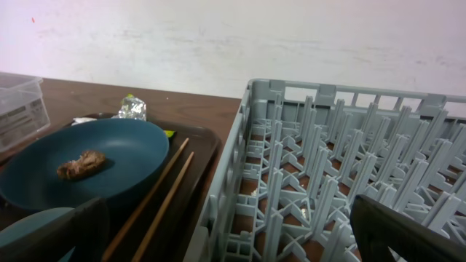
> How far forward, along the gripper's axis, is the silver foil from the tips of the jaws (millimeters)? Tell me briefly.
373 millimeters along the approach axis.
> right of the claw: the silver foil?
no
